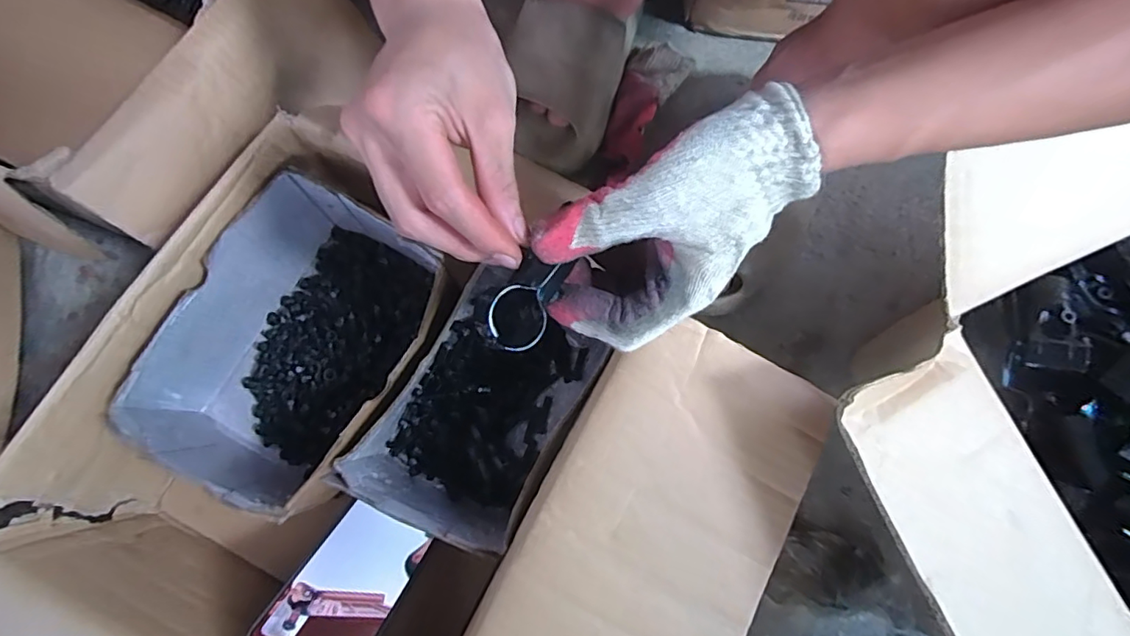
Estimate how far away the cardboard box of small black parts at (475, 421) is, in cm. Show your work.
Opposite edges: (509, 270), (376, 510)
Actual size ≈ 20.4 cm
Size in the image = √((509 − 376)² + (510 − 270)²) = 274 px
Focal length ≈ 540 px
Depth = focal length × actual size / size in the image = 540 × 20.4 / 274 = 40.2 cm
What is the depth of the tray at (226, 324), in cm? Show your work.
Opposite edges: (352, 199), (185, 477)
Actual size ≈ 24.3 cm
Size in the image = √((352 − 185)² + (477 − 199)²) = 324 px
Depth = focal length × actual size / size in the image = 540 × 24.3 / 324 = 40.5 cm
